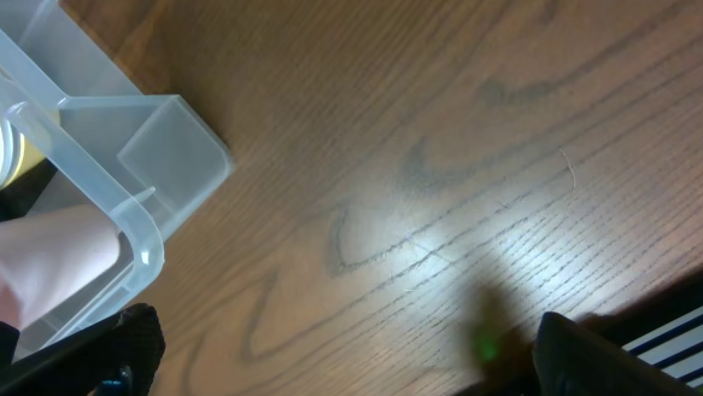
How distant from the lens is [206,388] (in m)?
0.39

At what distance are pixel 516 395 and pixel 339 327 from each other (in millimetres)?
155

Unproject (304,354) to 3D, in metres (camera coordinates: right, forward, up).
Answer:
(-0.043, 0.353, -0.142)

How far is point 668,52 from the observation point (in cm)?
23.0

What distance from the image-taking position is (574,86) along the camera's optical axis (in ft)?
0.80

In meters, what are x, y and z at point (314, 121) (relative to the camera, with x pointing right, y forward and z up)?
(-0.026, 0.274, 0.054)

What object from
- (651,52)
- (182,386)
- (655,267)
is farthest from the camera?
(182,386)

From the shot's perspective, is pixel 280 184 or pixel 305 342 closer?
pixel 280 184

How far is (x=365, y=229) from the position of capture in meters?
0.30

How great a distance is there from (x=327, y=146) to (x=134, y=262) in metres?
0.15

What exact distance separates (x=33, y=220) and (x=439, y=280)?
0.30 metres

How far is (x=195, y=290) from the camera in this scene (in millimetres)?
344

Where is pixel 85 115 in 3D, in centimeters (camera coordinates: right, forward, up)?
(-20.4, 29.3, 6.3)

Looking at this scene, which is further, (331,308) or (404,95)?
(331,308)

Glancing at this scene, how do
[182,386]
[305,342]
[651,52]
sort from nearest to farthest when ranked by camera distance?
[651,52]
[305,342]
[182,386]

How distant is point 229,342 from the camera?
1.183 ft

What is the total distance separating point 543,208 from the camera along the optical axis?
273mm

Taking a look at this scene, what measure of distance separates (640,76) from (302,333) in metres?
0.31

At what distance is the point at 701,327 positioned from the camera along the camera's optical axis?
27.1 cm

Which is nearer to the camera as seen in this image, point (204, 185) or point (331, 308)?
point (204, 185)

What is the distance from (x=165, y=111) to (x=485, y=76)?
0.735 feet

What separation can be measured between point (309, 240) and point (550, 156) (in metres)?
0.18

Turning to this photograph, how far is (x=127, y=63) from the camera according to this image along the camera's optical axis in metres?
0.28
